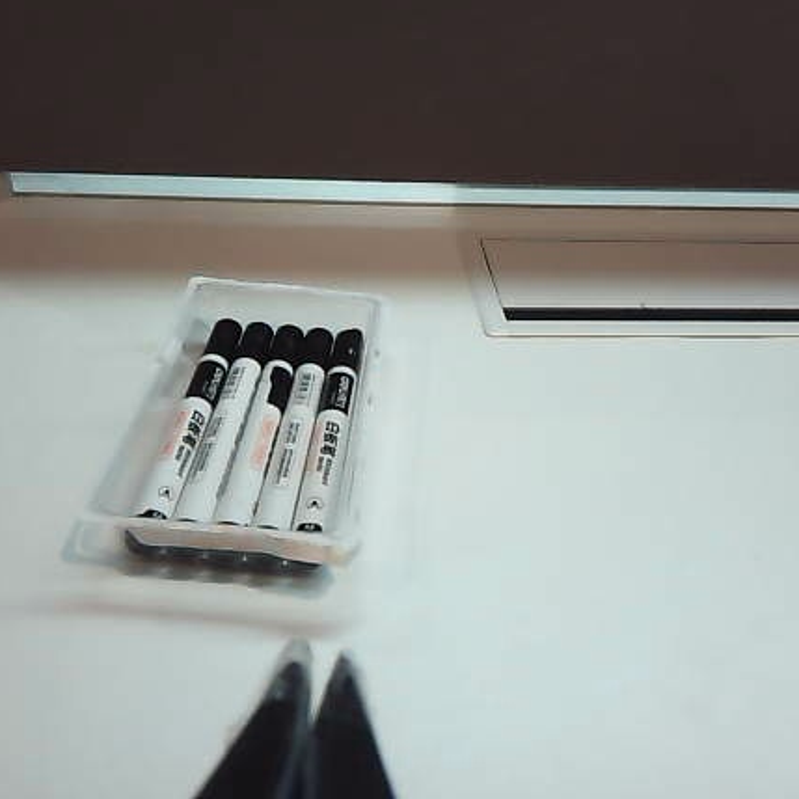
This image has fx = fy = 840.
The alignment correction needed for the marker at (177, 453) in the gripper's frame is 9 centimetres left and 13 centimetres down.
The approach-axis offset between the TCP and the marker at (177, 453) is 22 centimetres.
